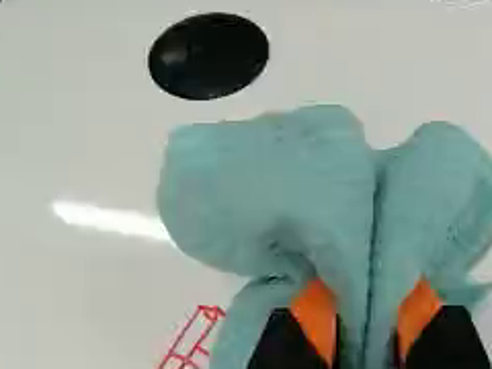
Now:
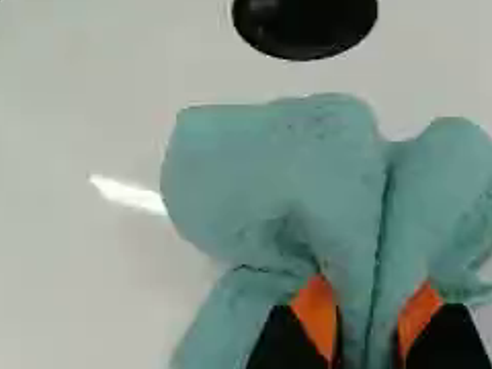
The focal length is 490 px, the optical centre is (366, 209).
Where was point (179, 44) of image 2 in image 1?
[105, 92]
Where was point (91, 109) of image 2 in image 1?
[35, 151]
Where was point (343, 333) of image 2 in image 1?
moved
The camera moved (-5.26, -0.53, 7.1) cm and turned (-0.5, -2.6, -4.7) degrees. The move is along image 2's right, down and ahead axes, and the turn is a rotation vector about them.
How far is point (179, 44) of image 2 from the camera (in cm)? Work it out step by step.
Same point in image 1: (105, 92)
Lens distortion: small
Without the rotation = (105, 92) rotated by (0.5, 2.6, 4.7) degrees = (143, 70)
Parallax in x = 143 - 179 = -36 px
Pixels from centre = 143 - 366 = -223 px
Depth = (focal length * move right - pixels from centre * move ahead) / parallax = (490 * (-5.26) - (-223) * 7.1) / (-36) = (-2577.4 - (-1583.3)) / (-36) = -994.1 / (-36) = 27.6 cm
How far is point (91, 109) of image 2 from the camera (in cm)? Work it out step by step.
Same point in image 1: (35, 151)
Lens distortion: small
Without the rotation = (35, 151) rotated by (0.5, 2.6, 4.7) degrees = (72, 123)
Parallax in x = 72 - 91 = -19 px
Pixels from centre = 72 - 366 = -294 px
Depth = (focal length * move right - pixels from centre * move ahead) / parallax = (490 * (-5.26) - (-294) * 7.1) / (-19) = (-2577.4 - (-2087.4)) / (-19) = -490 / (-19) = 25.8 cm
